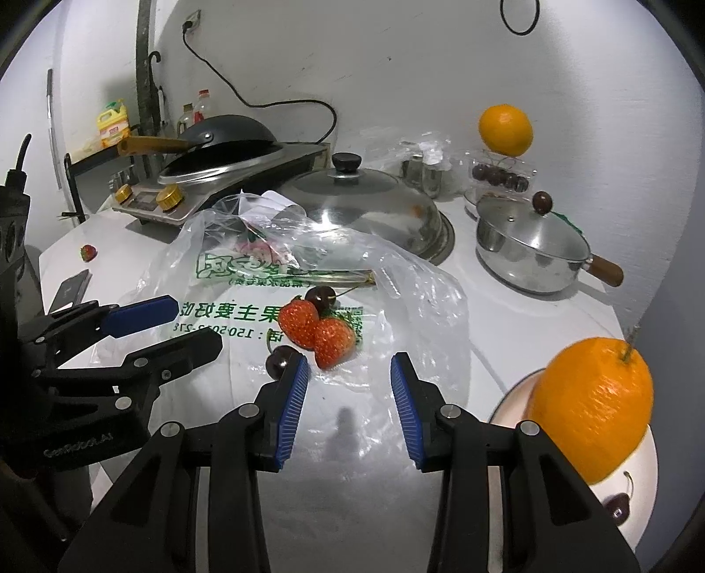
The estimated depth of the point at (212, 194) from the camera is 31.6 cm.
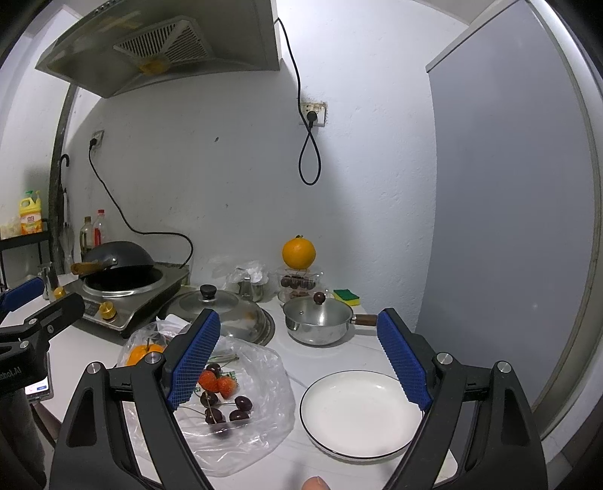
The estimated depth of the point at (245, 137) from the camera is 72.3 cm.
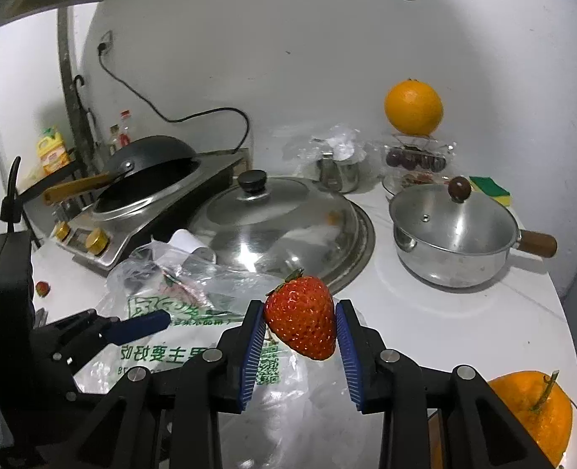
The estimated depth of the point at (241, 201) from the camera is 35.7 cm.
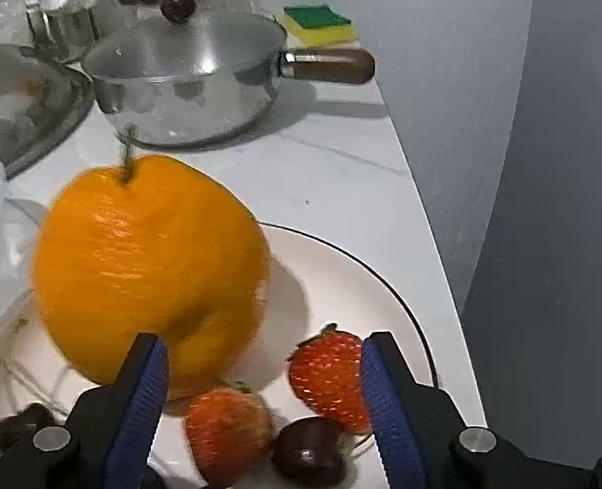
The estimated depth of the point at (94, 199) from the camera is 16.0 cm.
